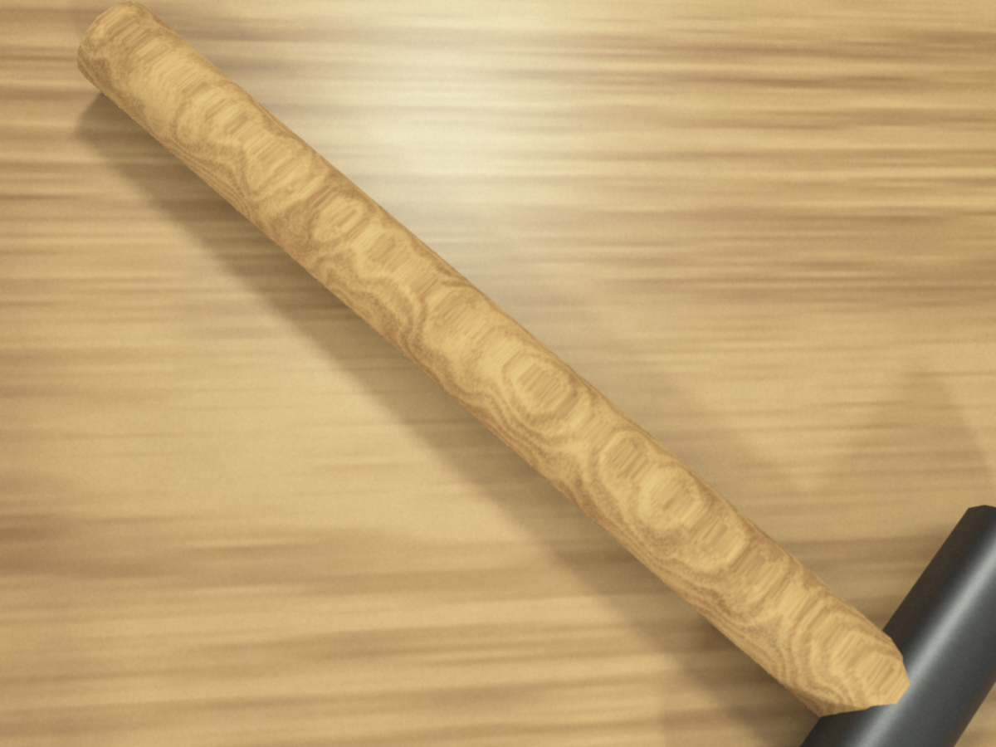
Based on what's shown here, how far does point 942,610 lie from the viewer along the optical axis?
264mm

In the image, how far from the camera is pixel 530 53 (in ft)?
1.111

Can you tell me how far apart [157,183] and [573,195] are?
0.114 m

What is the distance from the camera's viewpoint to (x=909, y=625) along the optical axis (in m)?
0.266

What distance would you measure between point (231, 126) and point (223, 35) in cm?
5.4

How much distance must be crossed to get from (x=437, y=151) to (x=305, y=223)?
0.056 metres

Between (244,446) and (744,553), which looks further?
(244,446)

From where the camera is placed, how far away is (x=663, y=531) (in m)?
0.264

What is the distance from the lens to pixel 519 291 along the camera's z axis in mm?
308

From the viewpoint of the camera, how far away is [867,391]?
311 millimetres

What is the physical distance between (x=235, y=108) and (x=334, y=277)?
0.167 ft

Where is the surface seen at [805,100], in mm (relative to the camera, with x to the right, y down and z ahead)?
(93, -83, 345)

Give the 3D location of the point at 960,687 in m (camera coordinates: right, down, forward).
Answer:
(0.104, 0.070, 0.256)

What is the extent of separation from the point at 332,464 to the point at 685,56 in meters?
0.165

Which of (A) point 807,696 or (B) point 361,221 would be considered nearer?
(A) point 807,696

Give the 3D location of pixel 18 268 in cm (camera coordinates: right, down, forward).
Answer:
(-12.2, -2.7, 29.2)

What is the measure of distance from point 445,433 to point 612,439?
4.6 cm

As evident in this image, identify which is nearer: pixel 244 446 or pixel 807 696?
pixel 807 696

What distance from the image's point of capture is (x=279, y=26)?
1.085ft

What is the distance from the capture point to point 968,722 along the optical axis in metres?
0.259

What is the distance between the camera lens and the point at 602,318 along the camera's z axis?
1.013ft
